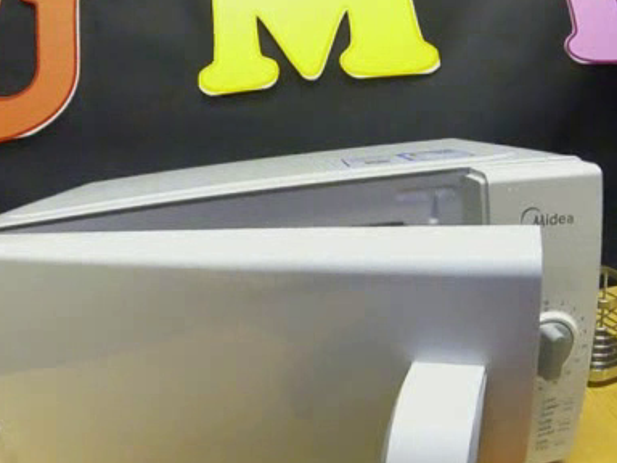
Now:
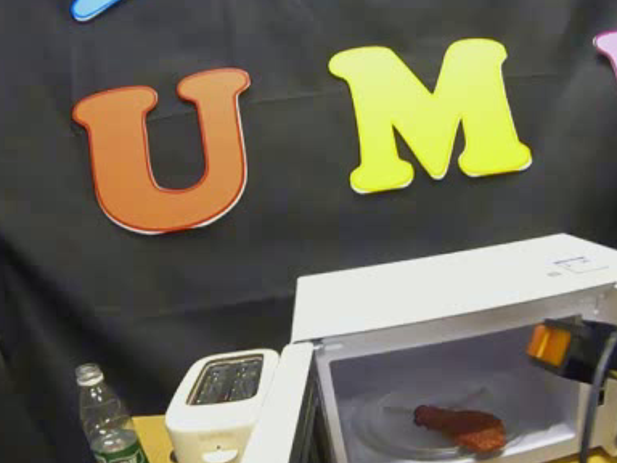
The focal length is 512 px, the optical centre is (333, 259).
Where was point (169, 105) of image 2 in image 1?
[9, 9]
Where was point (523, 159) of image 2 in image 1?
[427, 61]
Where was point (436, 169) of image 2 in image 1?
[309, 68]
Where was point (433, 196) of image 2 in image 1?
[306, 101]
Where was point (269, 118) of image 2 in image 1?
[113, 15]
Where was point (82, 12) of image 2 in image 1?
out of view
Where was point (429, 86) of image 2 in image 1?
out of view
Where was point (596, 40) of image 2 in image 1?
out of view
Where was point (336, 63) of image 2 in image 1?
out of view
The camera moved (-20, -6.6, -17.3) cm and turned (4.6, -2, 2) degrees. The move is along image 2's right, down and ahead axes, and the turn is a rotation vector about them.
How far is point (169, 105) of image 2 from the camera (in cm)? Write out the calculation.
Match in image 1: (9, 9)
Lens distortion: too large to triangulate
Depth by eye ≈ 78.3 cm
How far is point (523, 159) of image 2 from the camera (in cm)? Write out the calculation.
Match in image 1: (427, 61)
Lens distortion: too large to triangulate
Depth by eye ≈ 89.2 cm
